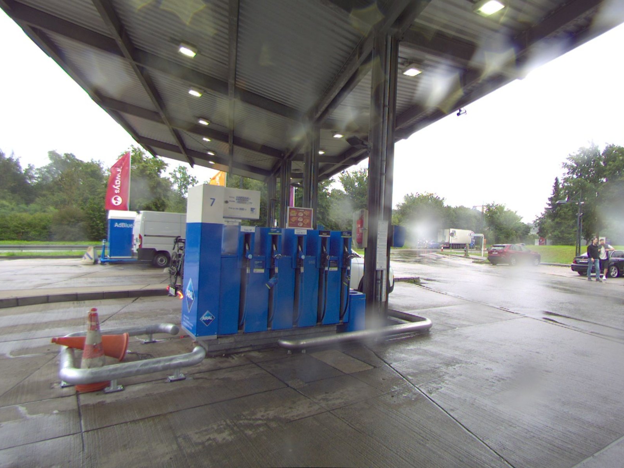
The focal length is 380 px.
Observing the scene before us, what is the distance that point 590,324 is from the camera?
22.6 feet

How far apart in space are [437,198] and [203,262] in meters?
77.9

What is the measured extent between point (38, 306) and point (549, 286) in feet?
45.1

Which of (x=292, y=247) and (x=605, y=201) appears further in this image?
(x=605, y=201)

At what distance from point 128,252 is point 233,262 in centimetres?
1636

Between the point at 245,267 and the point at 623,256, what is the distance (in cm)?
1979

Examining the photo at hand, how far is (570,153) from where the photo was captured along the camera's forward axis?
52.3m

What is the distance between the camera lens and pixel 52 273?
12870 mm

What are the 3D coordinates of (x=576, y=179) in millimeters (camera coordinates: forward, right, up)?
(47293, 32576, 6391)

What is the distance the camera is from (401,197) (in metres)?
79.0

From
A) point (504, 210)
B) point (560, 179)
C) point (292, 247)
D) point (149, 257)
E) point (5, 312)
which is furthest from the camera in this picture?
point (504, 210)

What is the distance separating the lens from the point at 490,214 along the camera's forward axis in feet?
254

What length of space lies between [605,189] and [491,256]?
25512 mm

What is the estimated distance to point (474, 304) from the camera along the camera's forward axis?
8.64 m

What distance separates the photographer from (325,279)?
18.4 ft

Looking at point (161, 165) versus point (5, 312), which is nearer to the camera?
point (5, 312)

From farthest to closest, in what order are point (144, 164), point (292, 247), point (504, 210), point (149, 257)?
point (504, 210)
point (144, 164)
point (149, 257)
point (292, 247)

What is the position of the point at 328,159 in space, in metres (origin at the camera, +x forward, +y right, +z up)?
(19.34, 0.85, 3.60)

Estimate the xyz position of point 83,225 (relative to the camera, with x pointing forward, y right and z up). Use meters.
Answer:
(39.22, -23.35, 0.84)

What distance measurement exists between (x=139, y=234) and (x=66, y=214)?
1048 inches

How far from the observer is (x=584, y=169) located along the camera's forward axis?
51318 mm

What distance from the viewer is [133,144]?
1688 inches

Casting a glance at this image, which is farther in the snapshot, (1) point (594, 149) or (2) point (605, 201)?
(1) point (594, 149)
